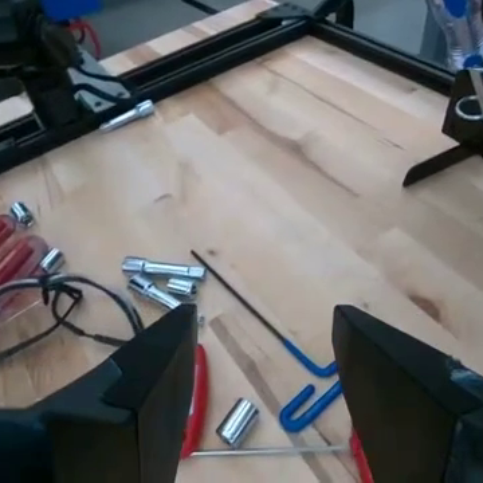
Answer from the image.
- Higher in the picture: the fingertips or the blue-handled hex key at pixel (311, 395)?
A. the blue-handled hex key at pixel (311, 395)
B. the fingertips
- B
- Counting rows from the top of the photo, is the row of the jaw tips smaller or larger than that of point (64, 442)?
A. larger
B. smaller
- B
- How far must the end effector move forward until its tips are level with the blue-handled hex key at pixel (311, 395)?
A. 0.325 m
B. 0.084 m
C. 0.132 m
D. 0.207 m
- C
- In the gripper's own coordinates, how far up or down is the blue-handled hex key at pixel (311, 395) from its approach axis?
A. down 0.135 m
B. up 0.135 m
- A
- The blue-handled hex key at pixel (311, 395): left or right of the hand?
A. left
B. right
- B
